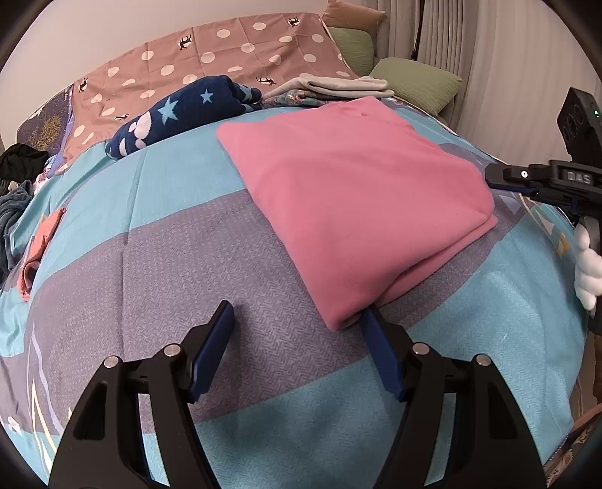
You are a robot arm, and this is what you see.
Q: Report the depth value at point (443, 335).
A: 104 mm
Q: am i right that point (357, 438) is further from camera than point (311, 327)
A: no
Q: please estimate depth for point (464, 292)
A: 121 mm
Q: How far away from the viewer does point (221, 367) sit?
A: 98 mm
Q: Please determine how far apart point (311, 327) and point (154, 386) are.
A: 82 mm
